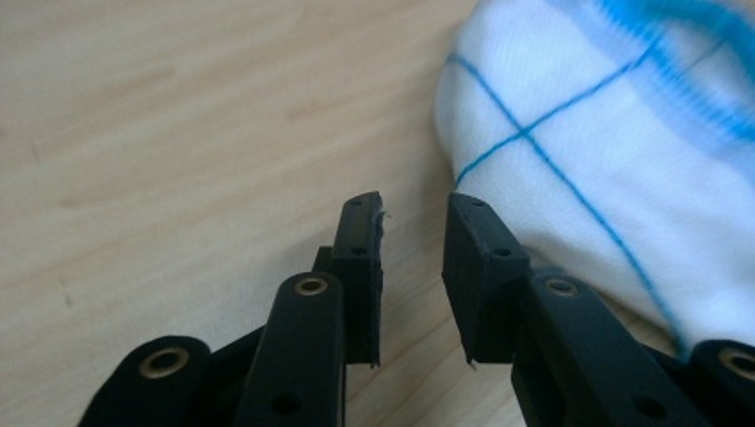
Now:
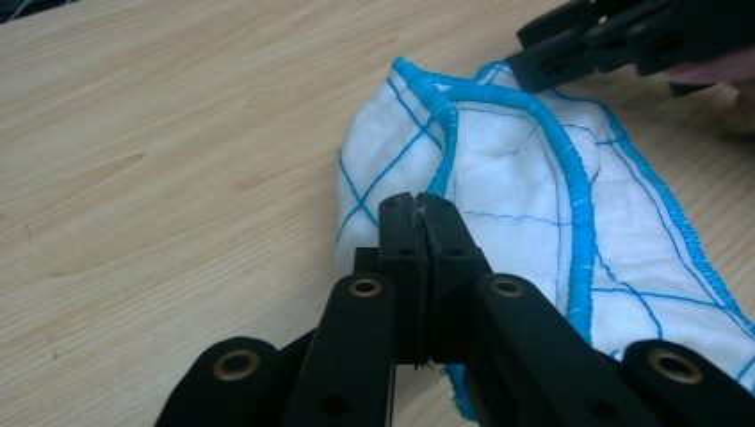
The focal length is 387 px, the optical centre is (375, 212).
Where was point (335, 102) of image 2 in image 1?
[405, 24]
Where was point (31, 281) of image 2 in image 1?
[38, 211]
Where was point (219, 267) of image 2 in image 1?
[270, 208]
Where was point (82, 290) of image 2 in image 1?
[101, 226]
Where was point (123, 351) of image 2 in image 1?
[152, 302]
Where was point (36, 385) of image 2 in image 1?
[46, 335]
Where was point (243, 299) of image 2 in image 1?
[300, 249]
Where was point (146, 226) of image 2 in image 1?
[178, 154]
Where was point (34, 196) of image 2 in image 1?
[41, 111]
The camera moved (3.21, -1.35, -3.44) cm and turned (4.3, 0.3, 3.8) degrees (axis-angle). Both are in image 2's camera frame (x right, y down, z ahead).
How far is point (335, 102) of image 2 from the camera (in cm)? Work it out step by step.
In image 1: (405, 24)
Lens distortion: small
With the camera's turn undone = (405, 24) rotated by (-4.3, -0.3, -3.8) degrees = (391, 57)
Parallax in x = 391 - 335 = 56 px
Pixels from centre = 391 - 375 = 16 px
Depth = (focal length * move right - pixels from centre * move ahead) / parallax = (387 * 3.21 - 16 * (-3.44)) / 56 = (1242.27 - (-55.04)) / 56 = 1297.31 / 56 = 23.2 cm
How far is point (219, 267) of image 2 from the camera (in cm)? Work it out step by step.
In image 1: (270, 208)
Lens distortion: small
With the camera's turn undone = (270, 208) rotated by (-4.3, -0.3, -3.8) degrees = (268, 244)
Parallax in x = 268 - 219 = 49 px
Pixels from centre = 268 - 375 = -107 px
Depth = (focal length * move right - pixels from centre * move ahead) / parallax = (387 * 3.21 - (-107) * (-3.44)) / 49 = (1242.27 - 368.08) / 49 = 874.19 / 49 = 17.8 cm
